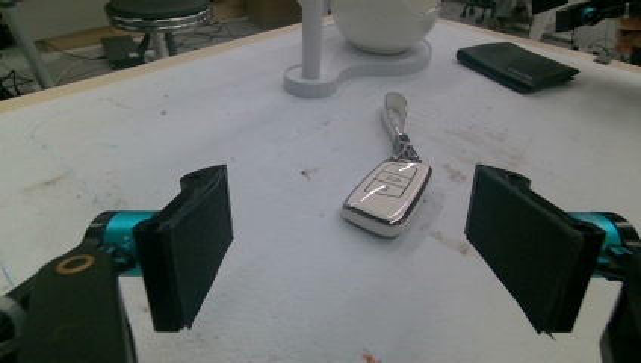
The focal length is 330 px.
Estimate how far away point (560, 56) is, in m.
0.491
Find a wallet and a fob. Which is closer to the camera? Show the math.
Wallet: at (523, 71), depth: about 39.1 cm
Fob: at (380, 206), depth: about 19.7 cm
Comparison: 19.7 < 39.1
Answer: fob
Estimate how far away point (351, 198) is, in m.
0.205
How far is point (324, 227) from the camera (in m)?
0.204
